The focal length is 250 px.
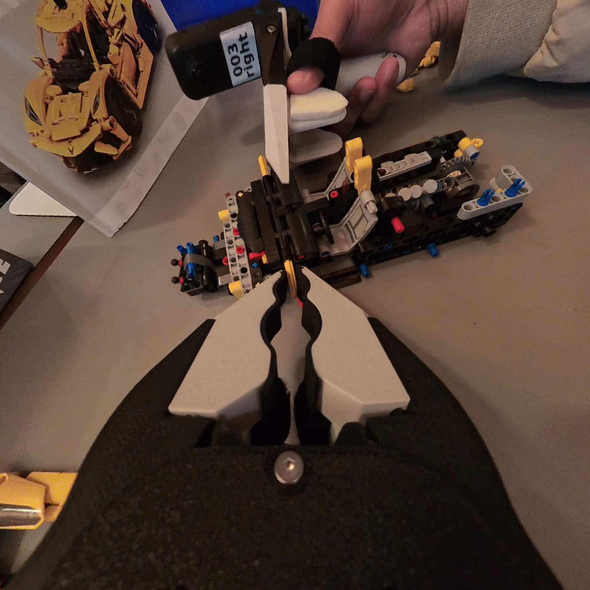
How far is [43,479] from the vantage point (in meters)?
0.155

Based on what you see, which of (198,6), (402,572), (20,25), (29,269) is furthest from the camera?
(198,6)

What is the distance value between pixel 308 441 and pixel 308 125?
0.674 ft

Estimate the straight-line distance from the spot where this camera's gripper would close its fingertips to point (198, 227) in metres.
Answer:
0.138

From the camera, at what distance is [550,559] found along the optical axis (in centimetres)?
10.2

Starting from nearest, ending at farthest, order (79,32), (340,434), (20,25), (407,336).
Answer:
(340,434) < (407,336) < (20,25) < (79,32)

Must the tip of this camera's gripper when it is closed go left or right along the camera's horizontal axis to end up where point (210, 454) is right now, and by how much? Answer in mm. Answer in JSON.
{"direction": "left", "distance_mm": 18}

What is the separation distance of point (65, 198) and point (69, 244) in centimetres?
7.4

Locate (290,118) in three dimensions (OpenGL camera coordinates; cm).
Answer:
(-0.3, 12.1, -17.0)

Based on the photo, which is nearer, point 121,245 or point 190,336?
point 190,336

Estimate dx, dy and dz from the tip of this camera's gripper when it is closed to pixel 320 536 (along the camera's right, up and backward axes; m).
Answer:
(0.004, -0.055, 0.111)

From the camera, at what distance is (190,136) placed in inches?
12.56

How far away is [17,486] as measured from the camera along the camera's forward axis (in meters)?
0.149

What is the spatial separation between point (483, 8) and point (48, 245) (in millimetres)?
452

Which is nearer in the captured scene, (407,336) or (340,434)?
(340,434)

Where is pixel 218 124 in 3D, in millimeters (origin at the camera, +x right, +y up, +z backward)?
(-99, 219, -318)

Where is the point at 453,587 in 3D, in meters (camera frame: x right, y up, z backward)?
(0.023, -0.043, -0.037)

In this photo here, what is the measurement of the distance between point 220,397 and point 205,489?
0.88 inches

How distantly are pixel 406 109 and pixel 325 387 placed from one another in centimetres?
29.8

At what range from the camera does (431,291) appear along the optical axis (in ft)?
0.533

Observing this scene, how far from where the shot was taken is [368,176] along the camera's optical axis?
0.467 ft

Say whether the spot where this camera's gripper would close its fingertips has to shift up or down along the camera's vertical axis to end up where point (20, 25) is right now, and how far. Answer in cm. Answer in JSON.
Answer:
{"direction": "up", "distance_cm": 18.4}

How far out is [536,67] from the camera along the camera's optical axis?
199 millimetres

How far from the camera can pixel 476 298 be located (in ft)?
0.506

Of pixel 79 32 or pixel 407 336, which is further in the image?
pixel 79 32

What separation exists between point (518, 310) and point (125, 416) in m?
0.195

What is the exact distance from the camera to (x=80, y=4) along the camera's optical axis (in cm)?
21.6
